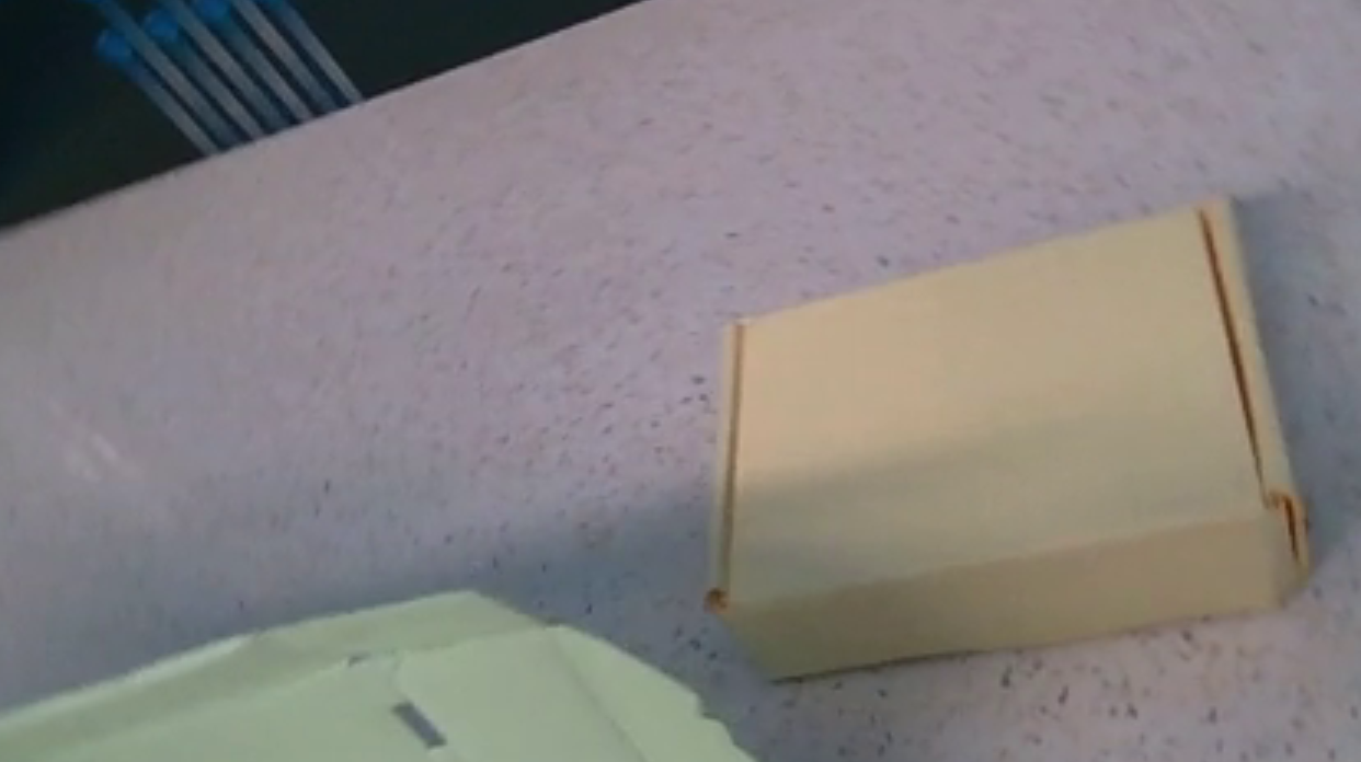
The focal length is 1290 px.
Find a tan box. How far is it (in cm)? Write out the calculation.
Pixel: (1017, 448)
Edges: (715, 529), (1272, 397)
Apparent span = √((1272 - 715)² + (529 - 397)²) = 572 px
Physical span ≈ 15.1 cm
Distance = focal length · physical span / apparent span = 1290 · 15.1 / 572 = 34.1 cm
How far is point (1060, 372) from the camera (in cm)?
34.4
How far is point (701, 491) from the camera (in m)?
0.434
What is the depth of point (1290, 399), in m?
0.355
